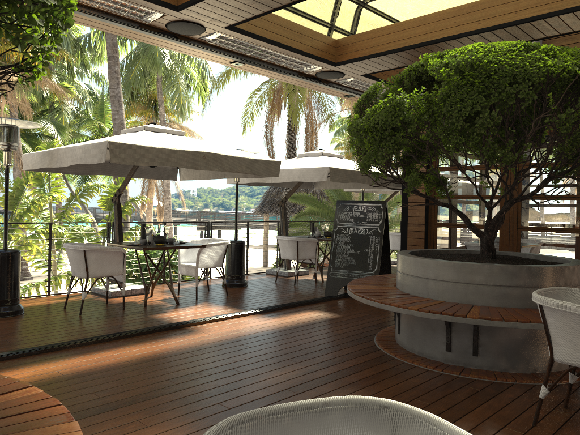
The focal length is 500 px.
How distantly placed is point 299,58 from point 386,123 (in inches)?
93.9

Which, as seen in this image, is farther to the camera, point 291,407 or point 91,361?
point 91,361

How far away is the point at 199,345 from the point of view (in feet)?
14.9

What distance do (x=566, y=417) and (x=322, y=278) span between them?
5.65 metres

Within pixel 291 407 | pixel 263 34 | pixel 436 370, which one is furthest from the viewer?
pixel 263 34

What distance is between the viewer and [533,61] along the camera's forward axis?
11.3 ft

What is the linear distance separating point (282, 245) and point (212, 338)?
3654 millimetres

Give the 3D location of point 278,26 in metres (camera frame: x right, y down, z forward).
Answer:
(-0.12, -1.91, 5.31)

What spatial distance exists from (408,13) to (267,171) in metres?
2.81

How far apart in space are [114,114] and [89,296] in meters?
8.25

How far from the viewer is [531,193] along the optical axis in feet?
13.8

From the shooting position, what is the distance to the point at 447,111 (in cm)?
348

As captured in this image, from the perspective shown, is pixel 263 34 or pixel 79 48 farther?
pixel 79 48

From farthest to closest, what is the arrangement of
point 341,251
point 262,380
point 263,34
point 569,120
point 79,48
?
point 79,48 > point 341,251 > point 263,34 > point 262,380 > point 569,120

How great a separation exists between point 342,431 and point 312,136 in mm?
14997

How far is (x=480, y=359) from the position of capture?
396cm

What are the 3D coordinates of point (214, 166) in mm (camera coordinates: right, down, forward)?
(-870, -483, 5822)

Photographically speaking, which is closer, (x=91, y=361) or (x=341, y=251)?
(x=91, y=361)

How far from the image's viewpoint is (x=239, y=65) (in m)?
6.10

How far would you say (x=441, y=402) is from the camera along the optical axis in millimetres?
3307

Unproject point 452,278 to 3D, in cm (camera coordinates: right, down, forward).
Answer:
(132, 57, 407)

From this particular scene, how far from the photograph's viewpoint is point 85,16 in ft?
14.8

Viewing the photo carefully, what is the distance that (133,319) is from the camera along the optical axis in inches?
215
